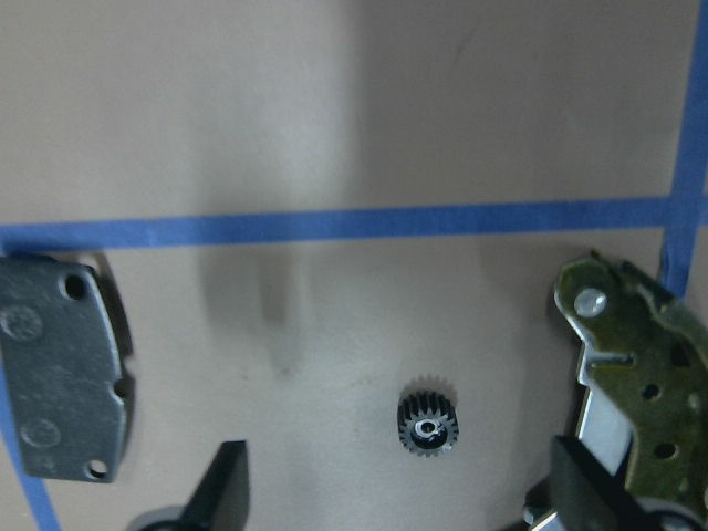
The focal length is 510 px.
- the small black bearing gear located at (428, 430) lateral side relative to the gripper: right
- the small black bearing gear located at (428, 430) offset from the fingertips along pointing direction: 2.4 cm
